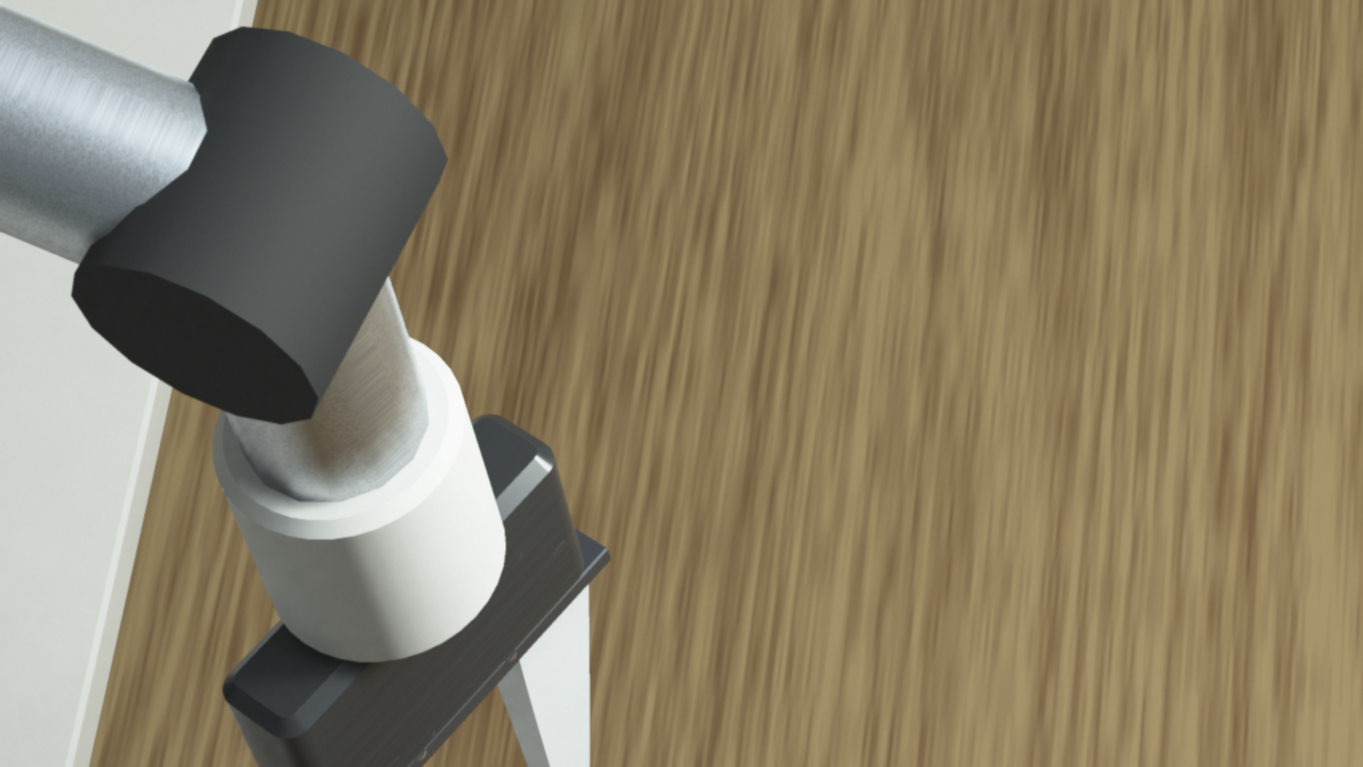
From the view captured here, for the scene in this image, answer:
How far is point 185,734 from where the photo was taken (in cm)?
167.6

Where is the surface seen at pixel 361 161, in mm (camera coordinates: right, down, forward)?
(-63, -44, 631)

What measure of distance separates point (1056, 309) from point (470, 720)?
405 millimetres

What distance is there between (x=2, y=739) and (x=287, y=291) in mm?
470

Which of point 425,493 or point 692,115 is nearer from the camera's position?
point 425,493

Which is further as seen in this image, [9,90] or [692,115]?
[692,115]

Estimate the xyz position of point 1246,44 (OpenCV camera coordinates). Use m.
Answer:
(0.330, -0.198, 1.879)

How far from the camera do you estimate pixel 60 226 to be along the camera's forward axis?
2.064ft

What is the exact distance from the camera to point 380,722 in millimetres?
757

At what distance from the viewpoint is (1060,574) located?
1.731 metres

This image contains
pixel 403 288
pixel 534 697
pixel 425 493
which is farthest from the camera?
pixel 403 288

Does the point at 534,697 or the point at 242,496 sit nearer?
the point at 242,496

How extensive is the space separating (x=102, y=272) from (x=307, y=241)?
0.040 meters

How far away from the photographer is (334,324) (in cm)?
62.9

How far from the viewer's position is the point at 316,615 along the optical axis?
720mm

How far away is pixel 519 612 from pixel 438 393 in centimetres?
9.9

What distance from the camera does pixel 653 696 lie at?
5.556 feet

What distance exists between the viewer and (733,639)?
1709 mm

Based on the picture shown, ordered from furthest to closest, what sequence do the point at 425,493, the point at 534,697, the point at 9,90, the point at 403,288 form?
the point at 403,288
the point at 534,697
the point at 425,493
the point at 9,90

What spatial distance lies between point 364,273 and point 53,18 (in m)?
0.564

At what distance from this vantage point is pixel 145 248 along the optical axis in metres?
0.617

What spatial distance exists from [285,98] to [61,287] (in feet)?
1.661

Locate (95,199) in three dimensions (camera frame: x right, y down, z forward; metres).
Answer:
(-0.114, -0.036, 0.624)
